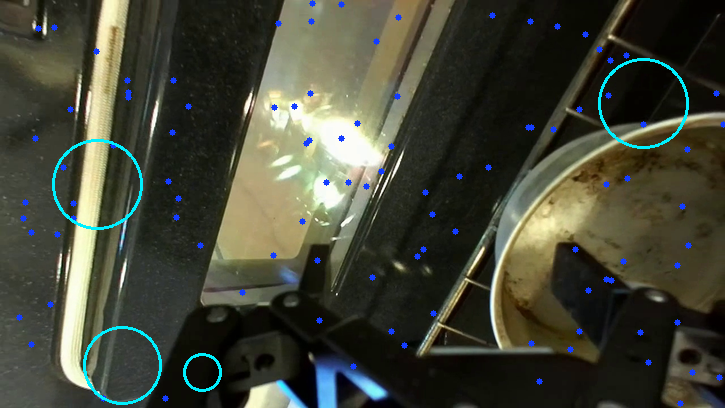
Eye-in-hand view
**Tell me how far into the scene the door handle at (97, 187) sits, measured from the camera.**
0.272 m

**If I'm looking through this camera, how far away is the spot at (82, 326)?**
0.320 m

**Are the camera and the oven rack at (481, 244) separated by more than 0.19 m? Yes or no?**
yes

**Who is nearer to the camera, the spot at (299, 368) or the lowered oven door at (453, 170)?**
the spot at (299, 368)

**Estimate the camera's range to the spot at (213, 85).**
0.248 m

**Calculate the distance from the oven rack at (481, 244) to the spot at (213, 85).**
0.190 m

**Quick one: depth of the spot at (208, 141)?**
0.264 m

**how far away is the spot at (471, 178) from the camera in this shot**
0.435 m

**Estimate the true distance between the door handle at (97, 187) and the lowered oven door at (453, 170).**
0.300 m

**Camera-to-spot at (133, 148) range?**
0.255 m

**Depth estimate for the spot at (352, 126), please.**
0.379 m

